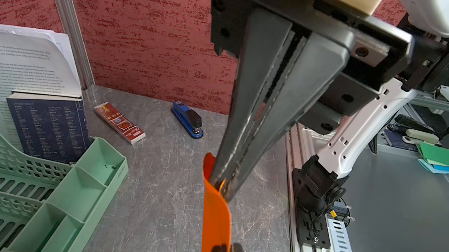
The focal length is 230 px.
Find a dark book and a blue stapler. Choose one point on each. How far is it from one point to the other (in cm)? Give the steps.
Dark book: pixel (49, 117), depth: about 46.6 cm
Blue stapler: pixel (185, 114), depth: about 70.7 cm
Difference in the image plane: about 23.8 cm
Depth difference = 70.7 - 46.6 = 24.1 cm
Straight-line distance = sqrt(difference in the image plane^2 + depth difference^2) = sqrt(23.8^2 + 24.1^2) = 33.9 cm
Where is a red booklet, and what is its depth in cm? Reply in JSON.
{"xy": [107, 111], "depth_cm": 70.9}
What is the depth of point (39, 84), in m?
0.46
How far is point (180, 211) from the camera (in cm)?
52.2
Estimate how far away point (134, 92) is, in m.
0.85
